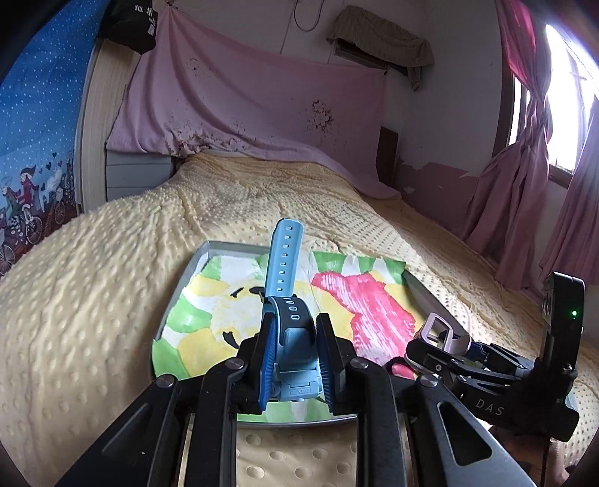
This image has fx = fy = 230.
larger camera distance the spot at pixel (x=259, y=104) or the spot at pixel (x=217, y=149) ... spot at pixel (x=259, y=104)
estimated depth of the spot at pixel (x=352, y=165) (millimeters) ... 1455
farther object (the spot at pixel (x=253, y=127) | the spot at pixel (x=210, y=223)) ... spot at pixel (x=253, y=127)
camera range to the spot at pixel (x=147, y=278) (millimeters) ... 233
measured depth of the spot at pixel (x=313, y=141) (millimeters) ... 1349
